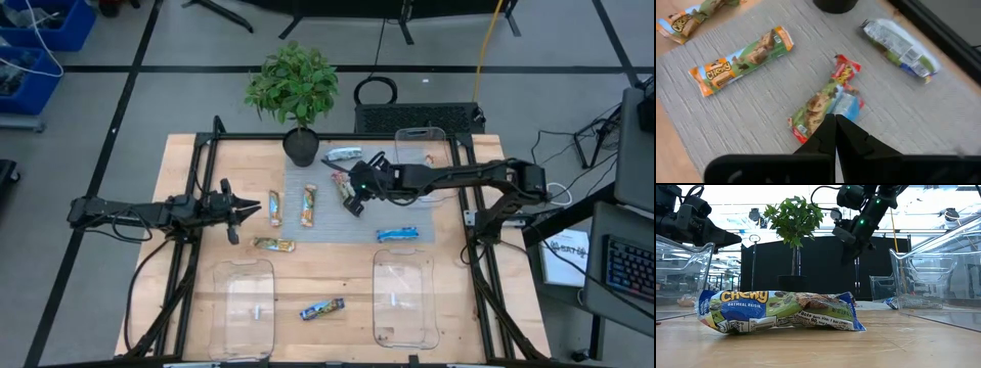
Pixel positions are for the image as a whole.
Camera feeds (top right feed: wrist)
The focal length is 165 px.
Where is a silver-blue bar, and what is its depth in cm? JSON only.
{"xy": [899, 47], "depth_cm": 23.5}
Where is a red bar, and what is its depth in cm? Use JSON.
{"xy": [826, 103], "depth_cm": 20.2}
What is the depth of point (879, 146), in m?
0.06
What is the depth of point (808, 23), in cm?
26.7
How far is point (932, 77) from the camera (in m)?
0.25
